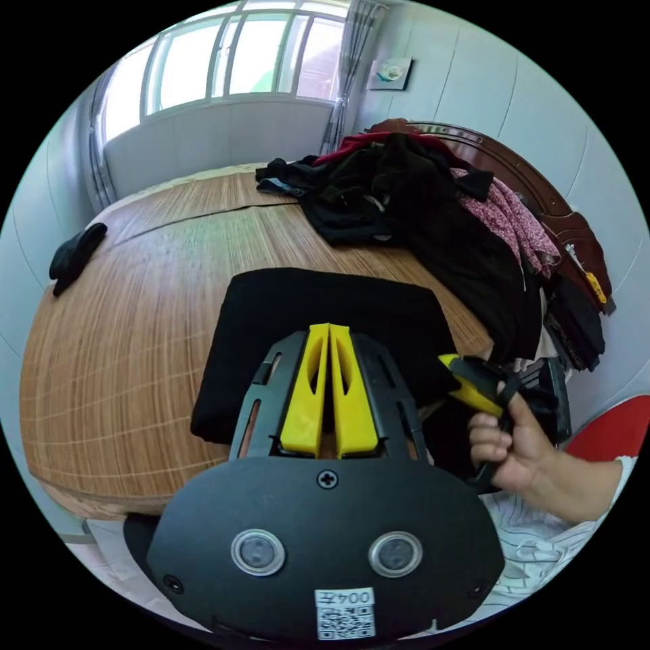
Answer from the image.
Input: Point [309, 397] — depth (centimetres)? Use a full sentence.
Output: From the viewpoint of this photo, point [309, 397] is 7.6 cm away.
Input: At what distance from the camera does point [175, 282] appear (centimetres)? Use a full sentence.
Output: From the viewpoint of this photo, point [175, 282] is 33.4 cm away.
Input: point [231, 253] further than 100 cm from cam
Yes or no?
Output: no
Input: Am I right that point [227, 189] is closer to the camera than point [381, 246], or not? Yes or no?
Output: no
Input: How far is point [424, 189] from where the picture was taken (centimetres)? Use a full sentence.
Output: From where the picture was taken, point [424, 189] is about 42.1 cm away.
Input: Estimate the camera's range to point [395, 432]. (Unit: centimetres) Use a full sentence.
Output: Point [395, 432] appears at a camera distance of 6.3 cm.
